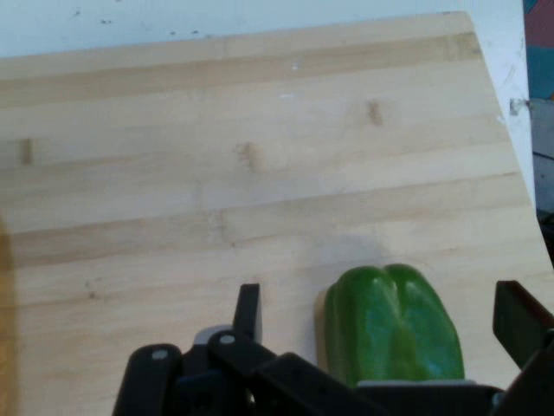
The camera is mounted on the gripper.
camera-to-point at 467,216 distance: 36.0 centimeters
lens-to-point at 273,41 distance: 40.4 centimeters
farther item, the point at 150,124 vs the green pepper at 394,326: the point at 150,124
the point at 119,118 distance to camera: 37.7 centimeters
farther one between the point at 74,48 and the point at 329,268: the point at 74,48
the green pepper at 394,326 to the point at 273,41 dist: 23.8 centimeters
the point at 441,61 range from camera: 40.2 centimeters
